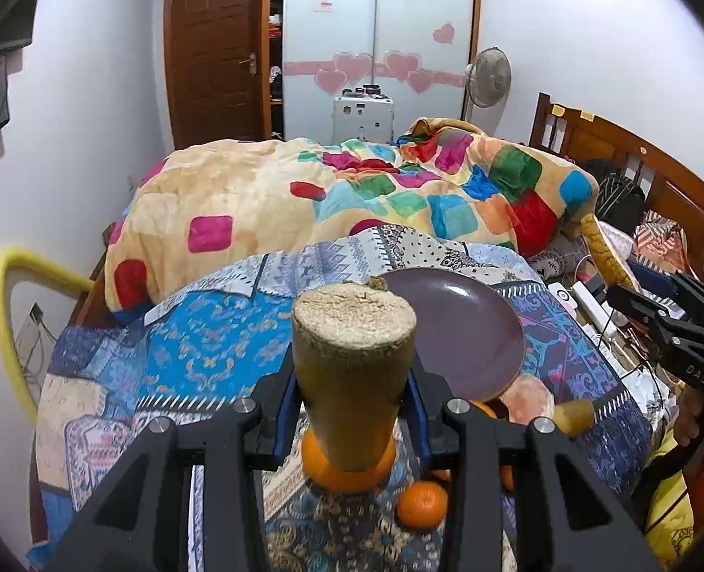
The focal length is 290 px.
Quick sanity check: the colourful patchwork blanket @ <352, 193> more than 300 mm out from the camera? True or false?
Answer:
true
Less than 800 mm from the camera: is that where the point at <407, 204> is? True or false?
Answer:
true
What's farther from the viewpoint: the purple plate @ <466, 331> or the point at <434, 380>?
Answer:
purple plate @ <466, 331>
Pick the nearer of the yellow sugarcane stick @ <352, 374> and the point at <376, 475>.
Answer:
yellow sugarcane stick @ <352, 374>
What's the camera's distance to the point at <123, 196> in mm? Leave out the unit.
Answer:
1404
